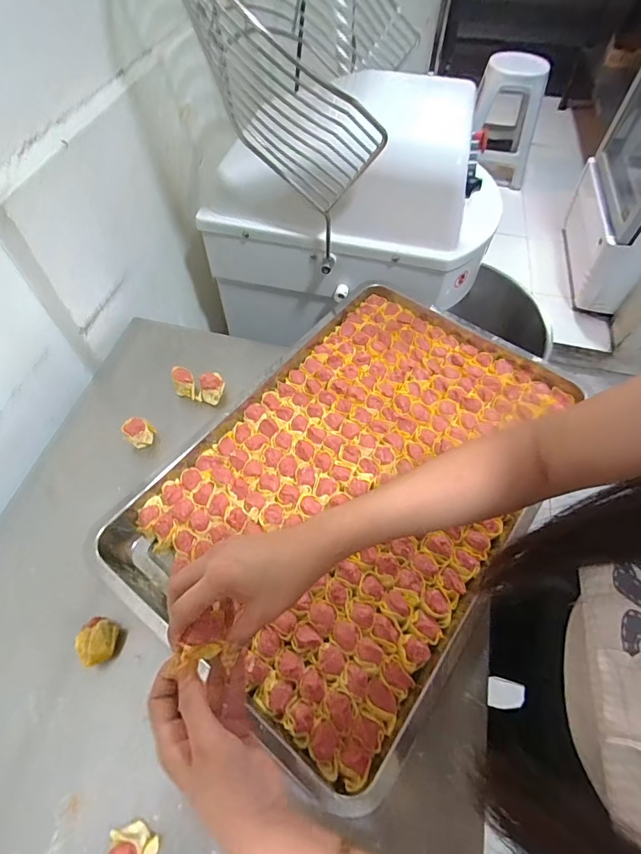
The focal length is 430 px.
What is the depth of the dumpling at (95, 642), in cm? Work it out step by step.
Edges: (97, 616), (97, 666)
True size ≈ 5.3 cm
Size in pixels = 666 - 616 = 50 px
Depth = focal length · true size / size in pixels = 430 · 5.3 / 50 = 45.6 cm
